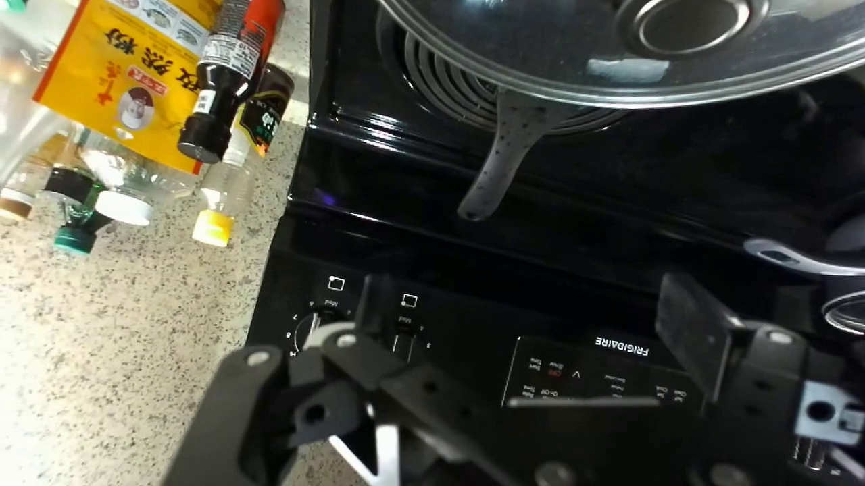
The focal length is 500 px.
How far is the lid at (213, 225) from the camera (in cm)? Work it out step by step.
Real size ≈ 3.4 cm
Edge pixels: (208, 243), (218, 213)
Size in the image = √((218 − 208)² + (243 − 213)²) = 32 px
Distance from the camera = focal length × real size ÷ size in the image = 500 × 3.4 ÷ 32 = 53.1 cm
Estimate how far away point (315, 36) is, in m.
0.423
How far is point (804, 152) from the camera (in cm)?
45.1
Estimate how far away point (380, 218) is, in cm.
55.3
